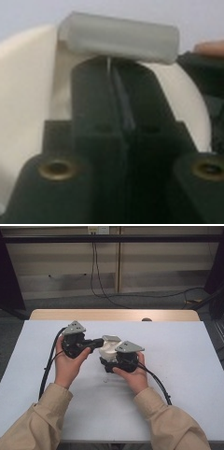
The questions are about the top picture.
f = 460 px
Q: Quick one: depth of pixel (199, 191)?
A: The camera is 0.071 meters from pixel (199, 191).
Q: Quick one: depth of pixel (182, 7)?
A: The camera is 0.416 meters from pixel (182, 7).
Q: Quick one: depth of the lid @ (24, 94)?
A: The camera is 0.140 meters from the lid @ (24, 94).
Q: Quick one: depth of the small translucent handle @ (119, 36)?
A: The camera is 0.108 meters from the small translucent handle @ (119, 36).
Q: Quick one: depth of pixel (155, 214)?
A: The camera is 0.085 meters from pixel (155, 214).
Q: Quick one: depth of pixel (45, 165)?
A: The camera is 0.075 meters from pixel (45, 165).
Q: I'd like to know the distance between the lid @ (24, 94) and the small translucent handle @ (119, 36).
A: Close to 0.044 meters.
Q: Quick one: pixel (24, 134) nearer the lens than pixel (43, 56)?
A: Yes
